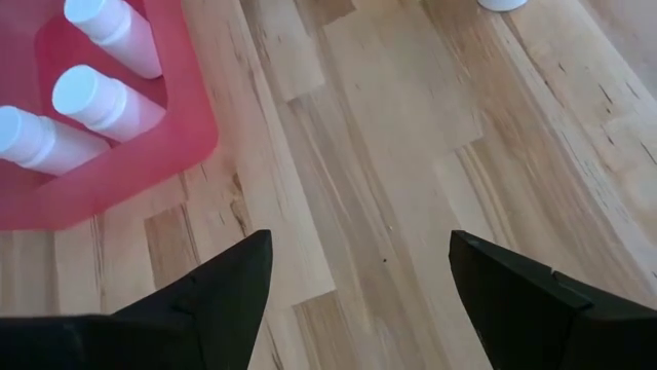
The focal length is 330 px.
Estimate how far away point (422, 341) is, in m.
0.20
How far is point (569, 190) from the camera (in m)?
0.20
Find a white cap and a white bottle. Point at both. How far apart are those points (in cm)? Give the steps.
White cap: at (87, 19), depth ≈ 23.0 cm
White bottle: at (94, 99), depth ≈ 21.6 cm
Offset across the image ≈ 6.2 cm
Depth offset = 23.0 - 21.6 = 1.4 cm
Distance = √(offset across the image² + depth offset²) = √(6.2² + 1.4²) = 6.4 cm
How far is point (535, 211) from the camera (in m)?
0.20
